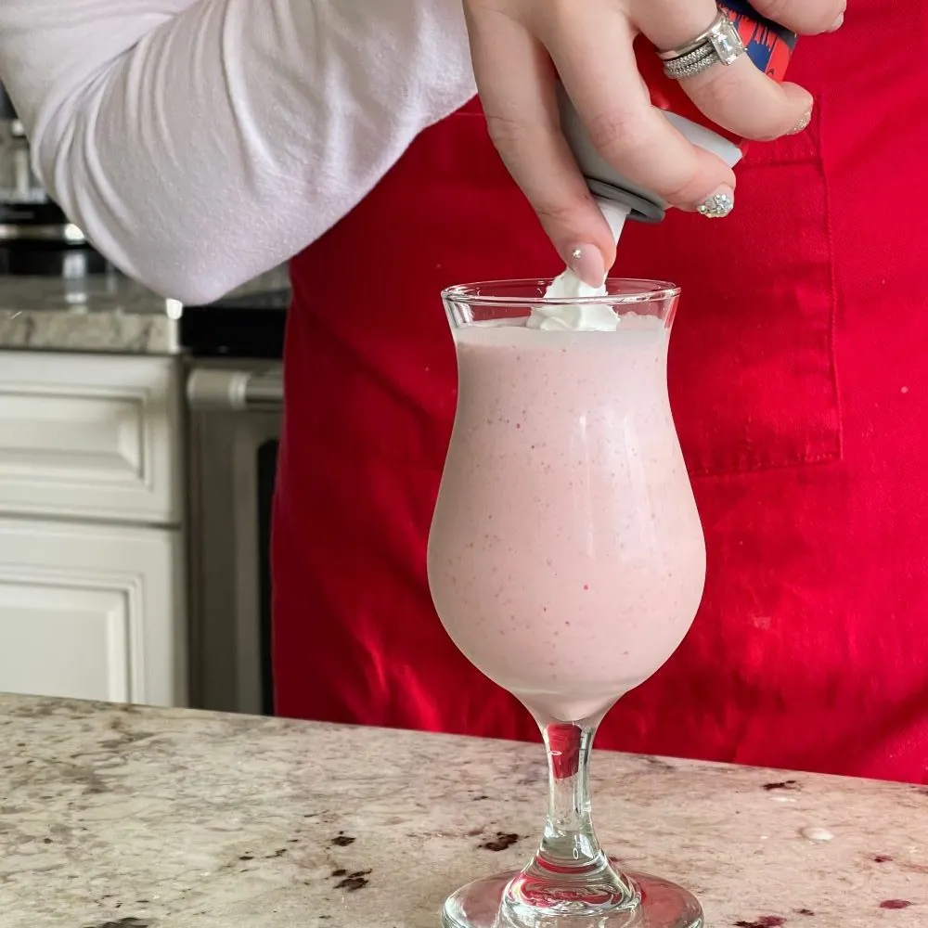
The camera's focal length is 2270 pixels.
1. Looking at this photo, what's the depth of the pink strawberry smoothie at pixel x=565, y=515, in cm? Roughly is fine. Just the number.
66
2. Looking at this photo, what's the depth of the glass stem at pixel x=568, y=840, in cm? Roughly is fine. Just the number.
66
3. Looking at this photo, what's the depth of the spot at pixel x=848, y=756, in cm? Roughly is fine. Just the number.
92
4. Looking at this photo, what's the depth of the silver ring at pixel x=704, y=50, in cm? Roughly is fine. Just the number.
64
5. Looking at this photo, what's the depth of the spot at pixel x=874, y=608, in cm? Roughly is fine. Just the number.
90
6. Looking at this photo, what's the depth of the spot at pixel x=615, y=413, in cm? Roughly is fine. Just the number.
67
